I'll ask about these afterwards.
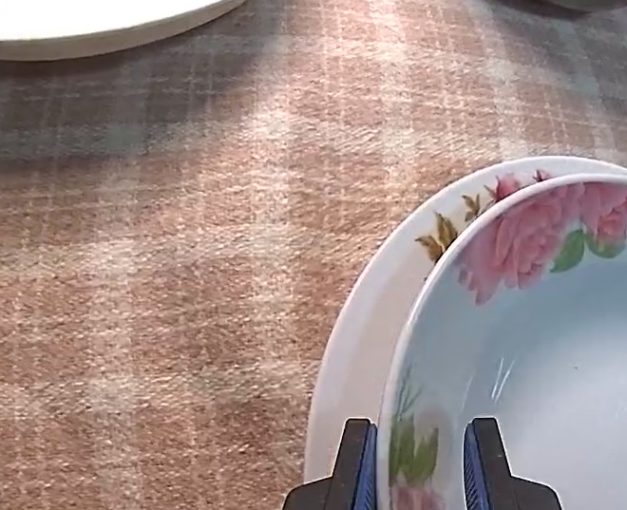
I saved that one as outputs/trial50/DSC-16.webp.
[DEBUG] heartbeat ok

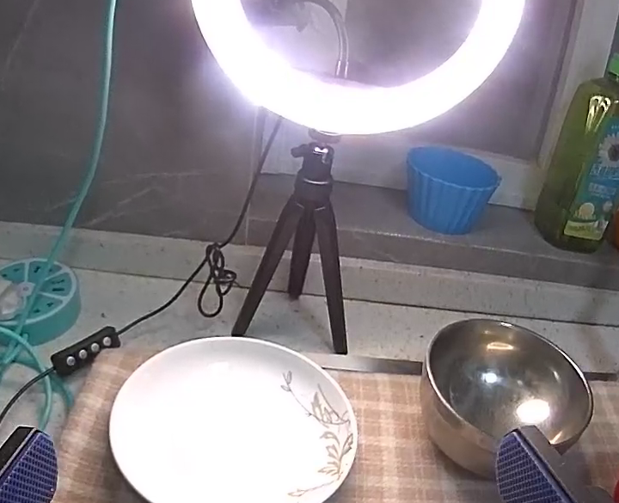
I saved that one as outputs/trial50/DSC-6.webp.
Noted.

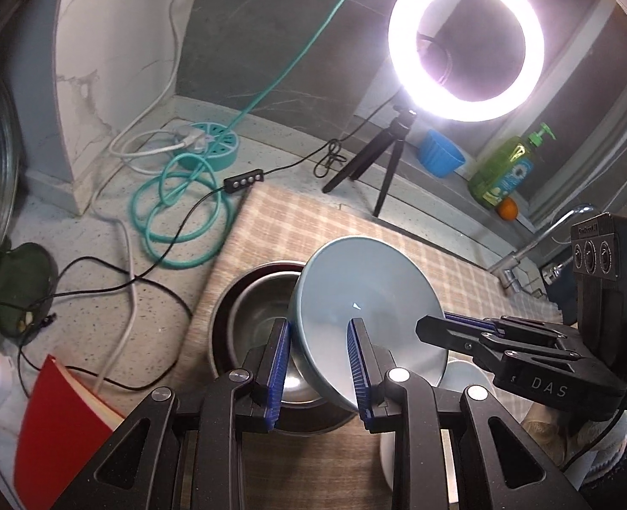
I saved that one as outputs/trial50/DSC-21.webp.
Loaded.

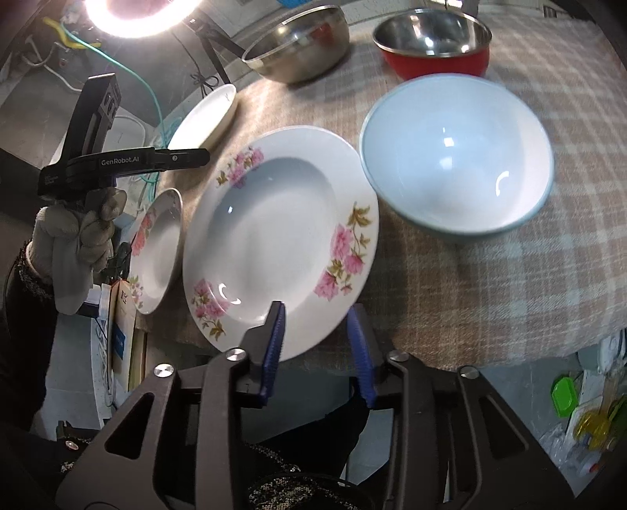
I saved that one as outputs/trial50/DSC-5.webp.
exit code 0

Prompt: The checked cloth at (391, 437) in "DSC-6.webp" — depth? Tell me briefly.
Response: Approximately 409 mm.

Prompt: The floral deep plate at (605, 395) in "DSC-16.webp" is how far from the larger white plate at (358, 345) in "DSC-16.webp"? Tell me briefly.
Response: About 87 mm.

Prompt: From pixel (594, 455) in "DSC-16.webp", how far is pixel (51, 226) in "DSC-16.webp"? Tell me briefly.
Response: About 176 mm, straight-line.

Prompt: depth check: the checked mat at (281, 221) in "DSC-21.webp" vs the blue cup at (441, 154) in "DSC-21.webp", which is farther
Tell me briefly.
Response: The blue cup is deeper.

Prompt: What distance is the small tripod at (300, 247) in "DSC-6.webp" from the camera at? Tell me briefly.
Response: It's 522 mm away.

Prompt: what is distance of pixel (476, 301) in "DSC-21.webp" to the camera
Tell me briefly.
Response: Somewhere near 420 mm.

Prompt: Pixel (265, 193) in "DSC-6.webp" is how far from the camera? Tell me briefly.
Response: 612 mm from the camera.

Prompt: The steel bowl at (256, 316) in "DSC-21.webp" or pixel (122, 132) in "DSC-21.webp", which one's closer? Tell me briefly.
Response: The steel bowl at (256, 316) in "DSC-21.webp", it seems.

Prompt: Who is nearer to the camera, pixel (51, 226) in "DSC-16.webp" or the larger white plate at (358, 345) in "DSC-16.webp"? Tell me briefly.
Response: Going with the larger white plate at (358, 345) in "DSC-16.webp".

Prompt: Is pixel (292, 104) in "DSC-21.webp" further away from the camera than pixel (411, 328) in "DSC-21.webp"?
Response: Yes

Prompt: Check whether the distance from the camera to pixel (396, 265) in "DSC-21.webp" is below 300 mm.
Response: Yes

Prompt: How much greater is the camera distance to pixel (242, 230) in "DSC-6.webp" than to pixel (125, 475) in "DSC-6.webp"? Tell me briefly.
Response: by 269 mm

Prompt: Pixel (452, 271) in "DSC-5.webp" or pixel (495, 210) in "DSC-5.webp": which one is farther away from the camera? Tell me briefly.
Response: It's pixel (452, 271) in "DSC-5.webp".

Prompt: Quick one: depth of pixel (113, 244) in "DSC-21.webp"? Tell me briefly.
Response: Depth: 259 mm.

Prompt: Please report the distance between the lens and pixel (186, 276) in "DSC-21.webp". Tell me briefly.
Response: Maybe 282 mm.

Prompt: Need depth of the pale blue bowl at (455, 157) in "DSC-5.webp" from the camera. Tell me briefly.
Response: Roughly 138 mm.

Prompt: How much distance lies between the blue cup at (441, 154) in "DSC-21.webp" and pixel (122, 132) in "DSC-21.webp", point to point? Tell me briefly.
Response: The distance is about 593 mm.

